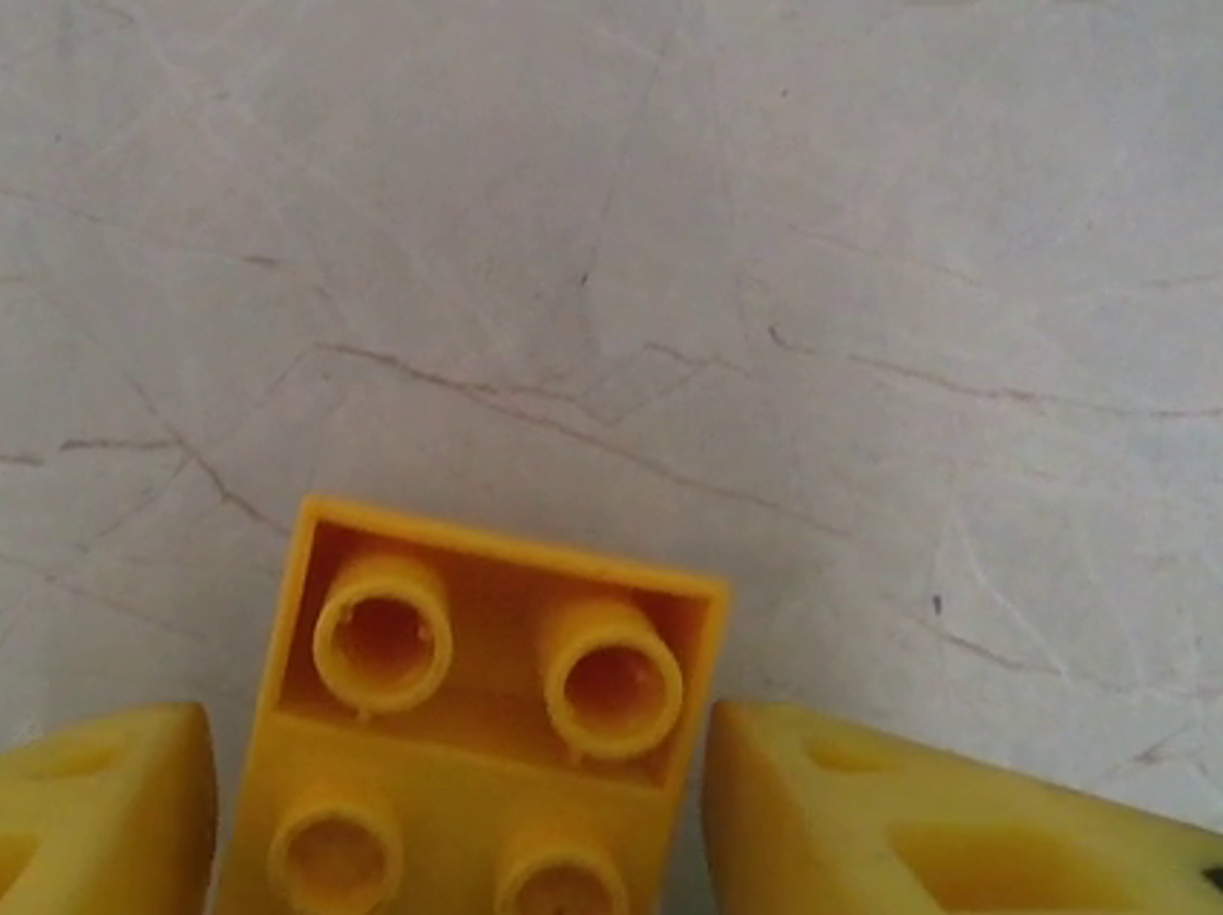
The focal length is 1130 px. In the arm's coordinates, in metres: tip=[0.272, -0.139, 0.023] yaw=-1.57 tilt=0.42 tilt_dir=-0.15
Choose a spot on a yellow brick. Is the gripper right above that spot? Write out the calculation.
Yellow brick: pixel (479, 651)
Where the gripper would land: (456, 764)
Offset right in the picture ≈ 0.002 m
Offset up in the picture ≈ 0.012 m
Picture right, in the arm's axes = (cos(yaw), sin(yaw)) = (cos(-1.57), sin(-1.57)) = (0.001, -1.000)
Picture up, in the arm's axes = (-sin(yaw), cos(yaw)) = (1.000, 0.001)
Move = offset right * picture right + offset up * picture up = 0.002 * (0.001, -1.000) + 0.012 * (1.000, 0.001) = (0.012, -0.002) m
New position = tip + move = (0.272, -0.139) + (0.012, -0.002) = (0.284, -0.141) m
Length of the move = sqrt(0.012^2 + (-0.002)^2) = 0.012 m
Lined up (within 0.02 m)? 0.012 < 0.02, so yes
